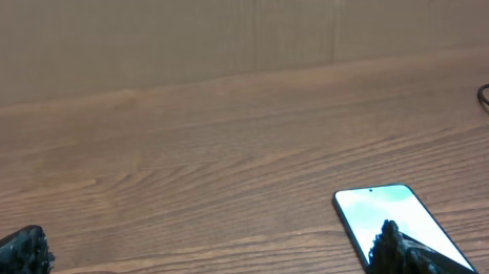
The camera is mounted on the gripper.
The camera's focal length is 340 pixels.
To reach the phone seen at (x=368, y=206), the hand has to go right.
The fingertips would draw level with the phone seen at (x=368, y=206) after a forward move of 17.9 cm.
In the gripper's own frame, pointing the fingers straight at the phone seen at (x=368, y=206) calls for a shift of 14.1 cm to the right and 13.4 cm down.
